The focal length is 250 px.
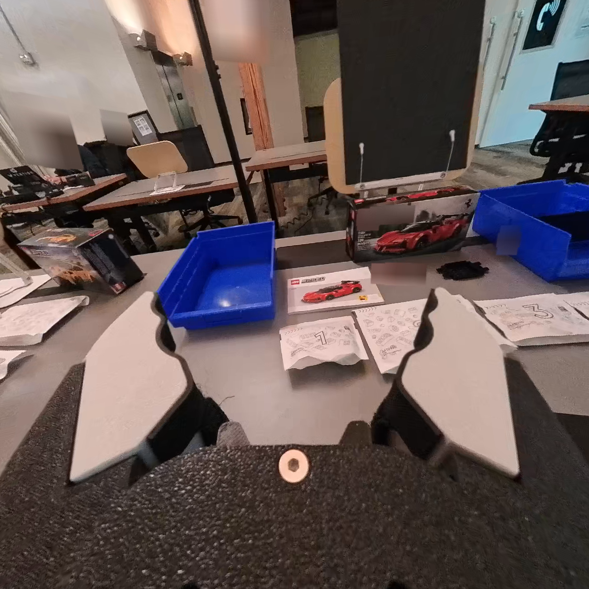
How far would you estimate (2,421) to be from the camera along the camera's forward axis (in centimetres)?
38.1

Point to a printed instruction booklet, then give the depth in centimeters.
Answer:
[331, 291], 54.0 centimeters

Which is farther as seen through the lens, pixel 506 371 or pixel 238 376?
pixel 238 376

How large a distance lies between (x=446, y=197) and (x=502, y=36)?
16.868 ft

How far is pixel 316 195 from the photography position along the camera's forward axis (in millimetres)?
2990

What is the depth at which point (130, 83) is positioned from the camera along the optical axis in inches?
144.00

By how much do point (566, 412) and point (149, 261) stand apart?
953 millimetres

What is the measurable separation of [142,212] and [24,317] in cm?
159.2

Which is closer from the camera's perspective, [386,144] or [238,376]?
[238,376]

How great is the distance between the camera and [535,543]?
0.140ft

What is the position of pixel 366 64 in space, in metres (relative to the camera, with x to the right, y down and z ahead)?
(0.152, -0.485, 0.521)

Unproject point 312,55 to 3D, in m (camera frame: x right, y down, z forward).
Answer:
(0.326, -4.415, 4.563)

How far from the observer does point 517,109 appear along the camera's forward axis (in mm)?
3920

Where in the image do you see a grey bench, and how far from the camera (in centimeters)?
(255, 376), 39.9 centimeters

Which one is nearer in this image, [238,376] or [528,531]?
[528,531]

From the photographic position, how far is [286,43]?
428.7 centimetres

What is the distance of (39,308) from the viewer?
0.599 metres

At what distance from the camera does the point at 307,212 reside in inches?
116.90

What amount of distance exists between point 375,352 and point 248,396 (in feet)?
0.675
